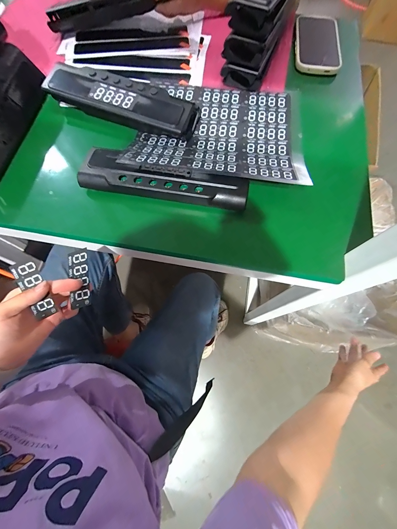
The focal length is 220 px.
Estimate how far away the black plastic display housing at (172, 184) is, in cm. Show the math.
Edges: (80, 167), (247, 192)
Real size ≈ 24.8 cm
Size in the image = √((247 - 80)² + (192 - 167)²) = 169 px
Distance = focal length × real size / size in the image = 220 × 24.8 / 169 = 32.3 cm
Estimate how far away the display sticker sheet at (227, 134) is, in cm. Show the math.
Edges: (118, 159), (313, 183)
Real size ≈ 31.6 cm
Size in the image = √((313 - 118)² + (183 - 159)²) = 196 px
Distance = focal length × real size / size in the image = 220 × 31.6 / 196 = 35.5 cm
